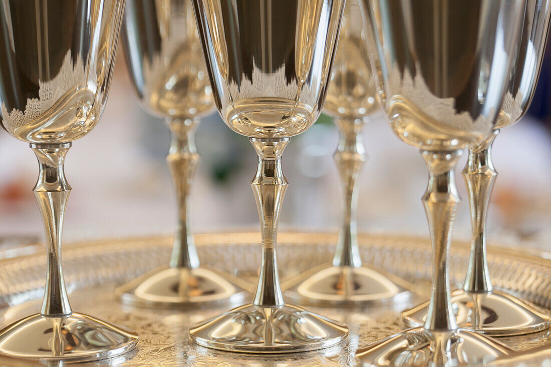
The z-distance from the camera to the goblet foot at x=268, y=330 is 45.3cm.
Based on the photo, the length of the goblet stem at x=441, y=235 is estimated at 6.9cm.
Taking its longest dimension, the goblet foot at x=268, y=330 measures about 6.5cm.
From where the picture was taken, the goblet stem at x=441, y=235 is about 42.6cm away.
